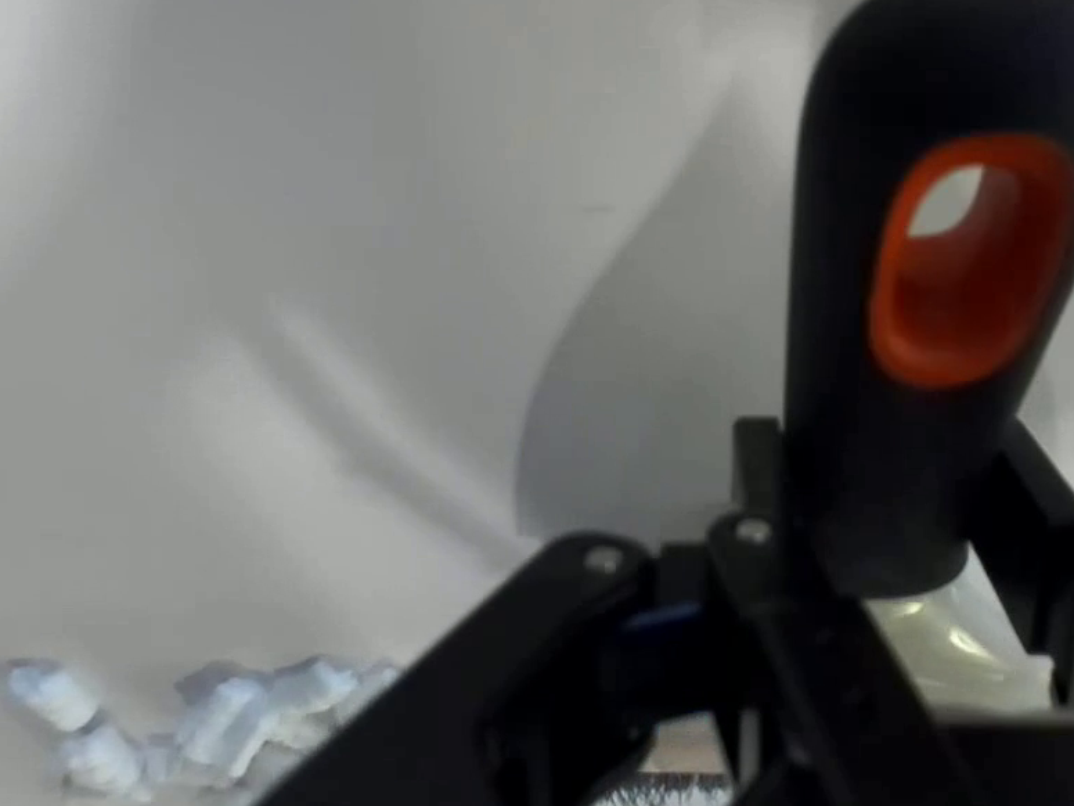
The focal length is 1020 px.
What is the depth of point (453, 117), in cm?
19.9
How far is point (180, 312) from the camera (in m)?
0.231
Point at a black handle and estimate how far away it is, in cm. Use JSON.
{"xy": [975, 74], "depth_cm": 10.4}
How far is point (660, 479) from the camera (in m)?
0.274
